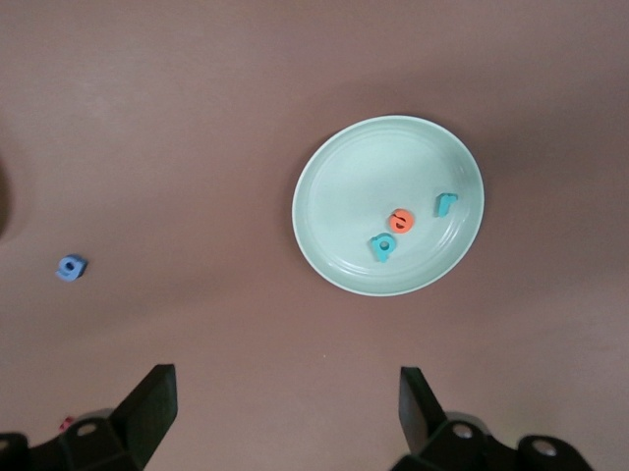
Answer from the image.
What move do the gripper fingers need, in their own frame, to reach the green plate at (388, 207), in inches?
3.6 in right, 2.5 in up and 10.1 in forward to reach the green plate at (388, 207).
